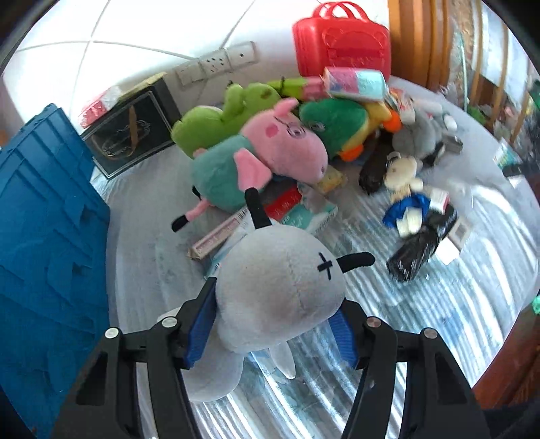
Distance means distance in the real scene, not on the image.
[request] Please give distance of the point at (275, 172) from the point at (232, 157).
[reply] 6.1 centimeters.
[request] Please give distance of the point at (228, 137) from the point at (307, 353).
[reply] 32.7 centimeters.
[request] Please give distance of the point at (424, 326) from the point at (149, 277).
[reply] 39.4 centimeters.
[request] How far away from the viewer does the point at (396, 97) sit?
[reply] 32.6 centimeters.
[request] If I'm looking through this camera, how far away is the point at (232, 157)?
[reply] 25.9 centimeters.
